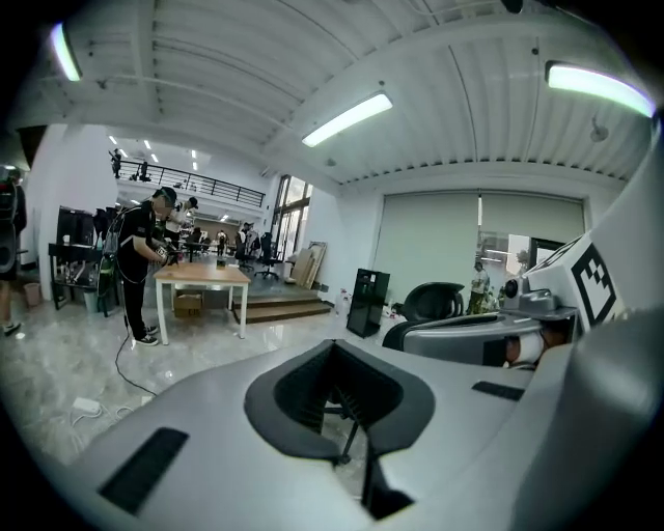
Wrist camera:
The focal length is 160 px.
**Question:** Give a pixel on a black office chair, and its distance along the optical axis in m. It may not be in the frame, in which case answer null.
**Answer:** (432, 301), 0.53 m

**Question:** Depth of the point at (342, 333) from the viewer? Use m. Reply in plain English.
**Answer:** The z-distance from the camera to the point at (342, 333) is 2.38 m.

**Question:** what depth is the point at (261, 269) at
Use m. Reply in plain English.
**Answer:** From the lens, the point at (261, 269) is about 4.74 m away.

